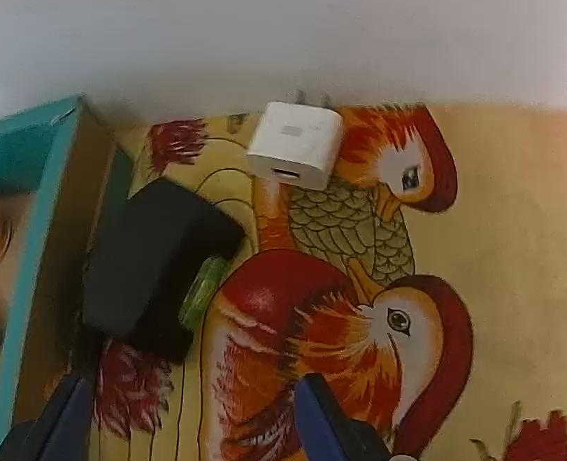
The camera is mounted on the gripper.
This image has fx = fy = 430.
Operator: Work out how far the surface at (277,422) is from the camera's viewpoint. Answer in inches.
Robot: Approx. 5.9 inches.
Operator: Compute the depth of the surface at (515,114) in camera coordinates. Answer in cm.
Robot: Approx. 19.0 centimetres.
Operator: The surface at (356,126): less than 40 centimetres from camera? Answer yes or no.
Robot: Yes.
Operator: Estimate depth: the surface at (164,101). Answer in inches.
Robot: Approx. 8.4 inches.
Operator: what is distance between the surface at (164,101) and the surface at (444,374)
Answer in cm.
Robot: Approx. 18.4 centimetres.
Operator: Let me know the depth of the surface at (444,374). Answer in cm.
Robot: Approx. 14.8 centimetres.
